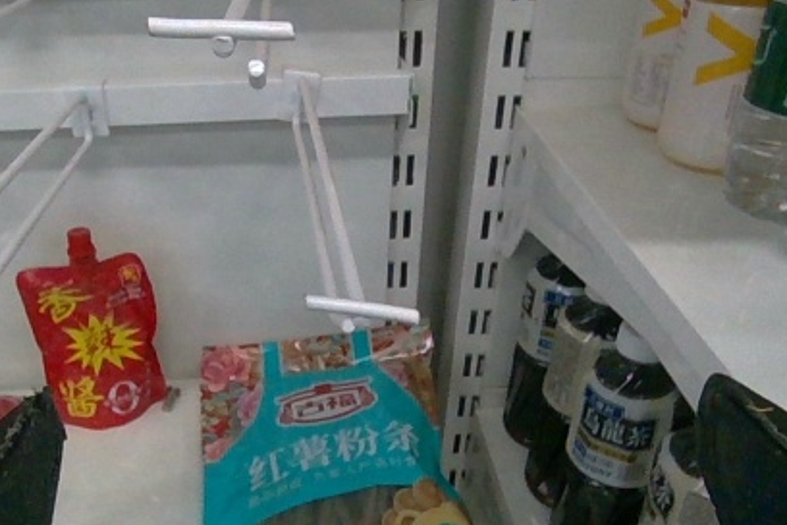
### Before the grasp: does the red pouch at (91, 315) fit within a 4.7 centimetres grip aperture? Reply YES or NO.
NO

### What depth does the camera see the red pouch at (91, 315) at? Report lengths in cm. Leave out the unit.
59.8

